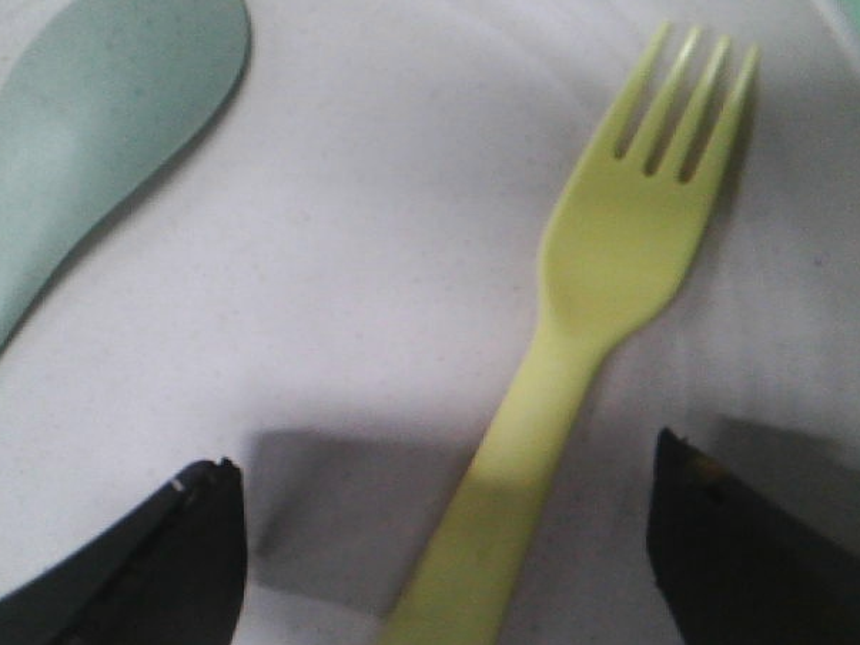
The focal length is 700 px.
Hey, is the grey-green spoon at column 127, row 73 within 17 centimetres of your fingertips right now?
yes
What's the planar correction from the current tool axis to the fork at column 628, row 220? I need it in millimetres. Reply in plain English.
To center the fork at column 628, row 220 on the tool axis, the gripper moves 32 millimetres to the right and 42 millimetres up.
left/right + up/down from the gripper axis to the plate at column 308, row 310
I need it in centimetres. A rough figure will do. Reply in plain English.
Aligning the claw with the plate at column 308, row 310 in the gripper frame takes 3 centimetres to the left and 2 centimetres up.
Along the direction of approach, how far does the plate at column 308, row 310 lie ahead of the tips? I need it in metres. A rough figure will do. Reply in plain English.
The approach-axis offset between the TCP and the plate at column 308, row 310 is 0.03 metres.
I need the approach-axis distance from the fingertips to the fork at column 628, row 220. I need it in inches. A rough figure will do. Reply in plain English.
Ignoring sideways offset, the fork at column 628, row 220 is ahead of the fingertips along the approach axis by 1 inch.
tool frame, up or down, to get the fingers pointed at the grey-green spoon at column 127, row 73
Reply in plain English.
In the gripper's frame, pointing straight at the grey-green spoon at column 127, row 73 requires the gripper to move up.
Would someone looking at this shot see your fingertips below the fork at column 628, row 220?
Yes.
